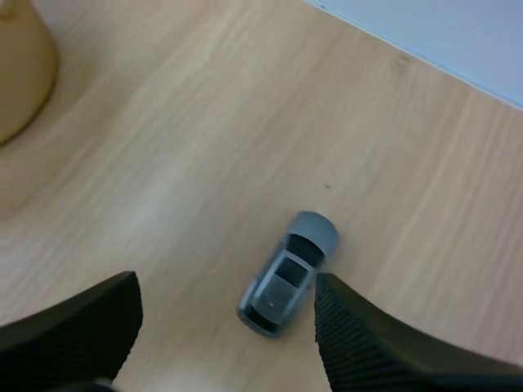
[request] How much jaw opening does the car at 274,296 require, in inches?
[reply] about 1.0in
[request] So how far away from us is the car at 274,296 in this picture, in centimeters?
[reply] about 14.8cm
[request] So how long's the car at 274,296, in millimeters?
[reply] about 67mm
